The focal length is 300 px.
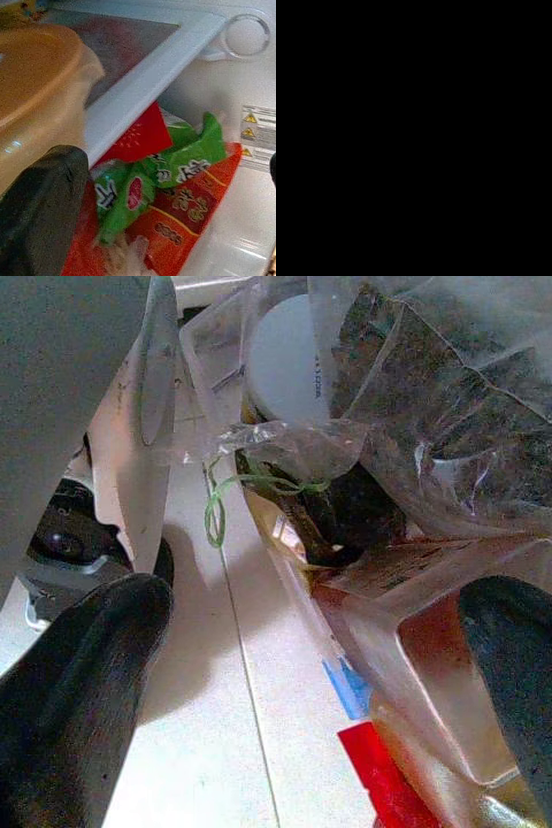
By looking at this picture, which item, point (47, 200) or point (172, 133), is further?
point (172, 133)

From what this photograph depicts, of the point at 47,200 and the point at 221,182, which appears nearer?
the point at 47,200

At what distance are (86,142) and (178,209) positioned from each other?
18.3cm

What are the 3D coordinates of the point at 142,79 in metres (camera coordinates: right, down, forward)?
(0.004, -0.042, 0.216)

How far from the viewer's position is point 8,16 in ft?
1.081

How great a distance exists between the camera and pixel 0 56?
0.502 ft

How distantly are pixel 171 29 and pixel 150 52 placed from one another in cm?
3.9

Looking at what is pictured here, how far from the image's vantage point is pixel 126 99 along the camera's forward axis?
0.658 feet

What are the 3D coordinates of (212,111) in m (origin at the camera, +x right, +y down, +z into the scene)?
(0.090, -0.032, 0.349)

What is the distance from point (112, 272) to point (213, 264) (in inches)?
13.62

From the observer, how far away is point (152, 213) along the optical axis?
1.037 feet

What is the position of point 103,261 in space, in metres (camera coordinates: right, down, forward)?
(-0.029, 0.105, 0.253)

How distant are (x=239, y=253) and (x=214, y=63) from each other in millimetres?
383

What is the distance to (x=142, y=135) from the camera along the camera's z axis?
27.0 cm

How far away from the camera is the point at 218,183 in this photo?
0.345m

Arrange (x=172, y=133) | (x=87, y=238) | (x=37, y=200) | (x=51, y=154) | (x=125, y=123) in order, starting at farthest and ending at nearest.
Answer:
(x=172, y=133) > (x=87, y=238) > (x=125, y=123) > (x=51, y=154) > (x=37, y=200)

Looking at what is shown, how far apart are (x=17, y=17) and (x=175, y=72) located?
0.212 m

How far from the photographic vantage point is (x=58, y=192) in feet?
0.251

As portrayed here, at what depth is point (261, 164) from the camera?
36.7 centimetres

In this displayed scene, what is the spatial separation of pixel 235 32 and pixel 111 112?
0.160m

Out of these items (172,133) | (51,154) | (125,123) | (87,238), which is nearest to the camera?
(51,154)

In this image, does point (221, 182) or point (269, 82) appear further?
point (221, 182)

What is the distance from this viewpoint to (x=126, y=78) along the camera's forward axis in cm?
22.1
